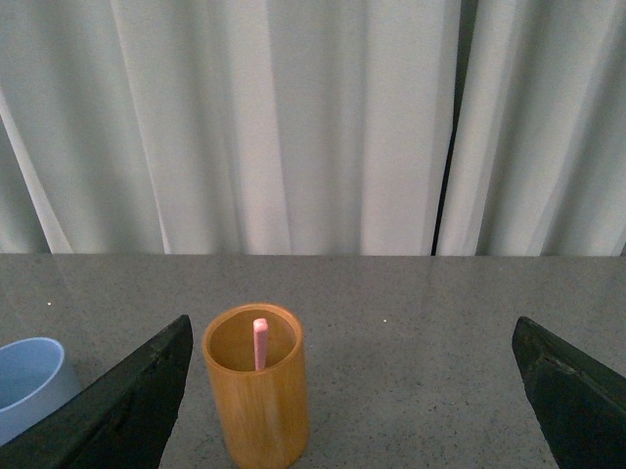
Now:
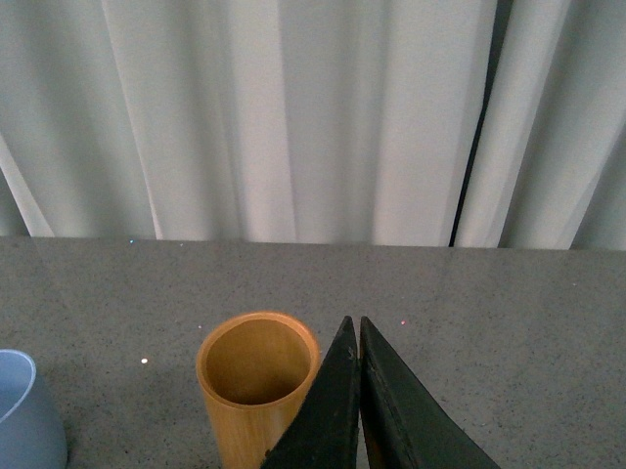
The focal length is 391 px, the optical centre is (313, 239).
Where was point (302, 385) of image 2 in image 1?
[288, 354]
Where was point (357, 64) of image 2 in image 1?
[340, 97]
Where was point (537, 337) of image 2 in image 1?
[505, 331]
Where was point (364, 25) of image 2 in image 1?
[344, 64]
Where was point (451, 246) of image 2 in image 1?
[432, 255]
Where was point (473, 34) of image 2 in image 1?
[437, 70]
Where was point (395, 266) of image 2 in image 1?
[380, 273]
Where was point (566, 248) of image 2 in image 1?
[537, 255]
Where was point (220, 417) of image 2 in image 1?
[222, 382]
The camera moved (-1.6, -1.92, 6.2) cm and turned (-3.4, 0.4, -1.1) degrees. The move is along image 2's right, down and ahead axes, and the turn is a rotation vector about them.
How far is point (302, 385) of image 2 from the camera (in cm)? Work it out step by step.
Match in image 1: (288, 354)
Lens distortion: small
With the camera's turn undone = (288, 354) rotated by (3.4, -0.4, 1.1) degrees = (284, 329)
Parallax in y = 329 - 385 = -56 px
Pixels from centre = 329 - 239 = 90 px
Depth = (focal length · move down - pixels from centre · move ahead) / parallax = (391 · (-1.92) - 90 · 6.2) / (-56) = (-750.72 - 558) / (-56) = -1308.72 / (-56) = 23.4 cm
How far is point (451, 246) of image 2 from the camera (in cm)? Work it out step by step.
Match in image 1: (432, 255)
Lens distortion: small
With the camera's turn undone = (432, 255) rotated by (3.4, -0.4, 1.1) degrees = (429, 234)
Parallax in x = 429 - 451 = -22 px
Pixels from centre = 429 - 313 = 116 px
Depth = (focal length · move right - pixels from centre · move ahead) / parallax = (391 · (-1.6) - 116 · 6.2) / (-22) = (-625.6 - 719.2) / (-22) = -1344.8 / (-22) = 61.1 cm
